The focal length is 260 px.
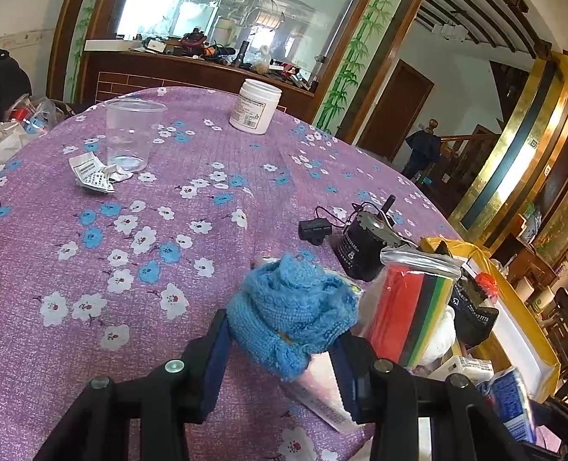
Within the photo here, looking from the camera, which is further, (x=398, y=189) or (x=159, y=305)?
(x=398, y=189)

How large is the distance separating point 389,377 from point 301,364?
39 millimetres

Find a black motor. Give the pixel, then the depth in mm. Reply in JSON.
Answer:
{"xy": [361, 242], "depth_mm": 249}

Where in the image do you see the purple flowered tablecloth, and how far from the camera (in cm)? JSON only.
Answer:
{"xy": [111, 238], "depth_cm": 18.0}

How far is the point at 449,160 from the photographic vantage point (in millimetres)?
3172

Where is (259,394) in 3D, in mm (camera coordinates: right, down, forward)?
(-14, 97, 132)

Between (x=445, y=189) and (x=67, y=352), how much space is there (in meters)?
3.84

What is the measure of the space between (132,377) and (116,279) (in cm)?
7.4

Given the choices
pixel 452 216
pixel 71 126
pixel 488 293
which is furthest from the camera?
pixel 452 216

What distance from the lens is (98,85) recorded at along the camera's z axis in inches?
35.51

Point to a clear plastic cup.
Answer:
(132, 136)

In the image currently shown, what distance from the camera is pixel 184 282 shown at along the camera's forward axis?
17.9cm

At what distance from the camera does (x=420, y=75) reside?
3931 millimetres

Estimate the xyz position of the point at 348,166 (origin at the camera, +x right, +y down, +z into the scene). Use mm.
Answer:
(158, -157, 611)

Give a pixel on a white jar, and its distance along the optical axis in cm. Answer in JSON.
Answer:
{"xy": [256, 106], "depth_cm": 48.4}

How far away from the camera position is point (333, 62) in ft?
3.47

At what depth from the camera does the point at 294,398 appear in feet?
0.44

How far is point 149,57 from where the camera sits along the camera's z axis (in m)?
0.88

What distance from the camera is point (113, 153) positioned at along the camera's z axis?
9.47 inches

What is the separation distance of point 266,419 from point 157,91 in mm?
618

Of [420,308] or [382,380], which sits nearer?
[382,380]
